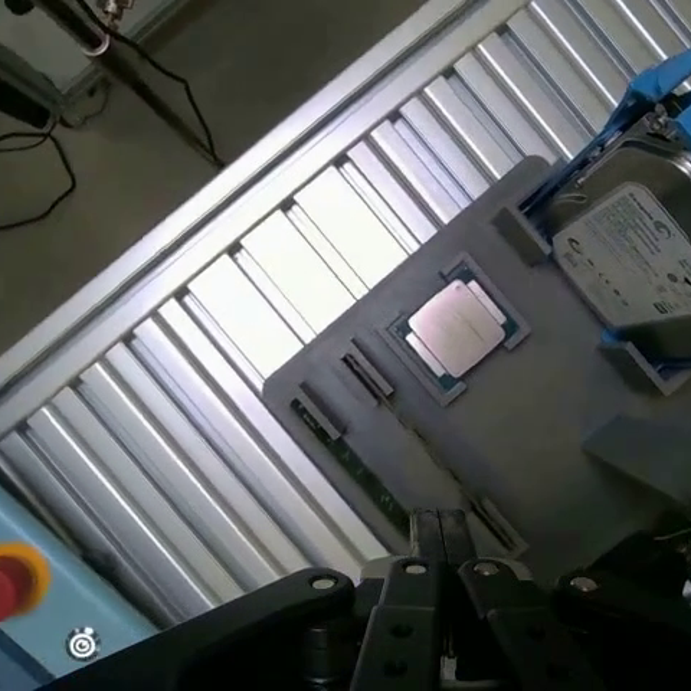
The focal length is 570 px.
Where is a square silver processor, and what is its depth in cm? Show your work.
Location: (455, 327)
Endpoints: (422, 359), (490, 299)
Size in pixels = sqrt((490 - 422)^2 + (359 - 299)^2) = 91 px
Actual size ≈ 4.9 cm
Depth = focal length * actual size / size in pixels = 570 * 4.9 / 91 = 30.7 cm
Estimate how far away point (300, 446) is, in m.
0.33
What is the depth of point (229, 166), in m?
0.32
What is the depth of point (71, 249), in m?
1.19
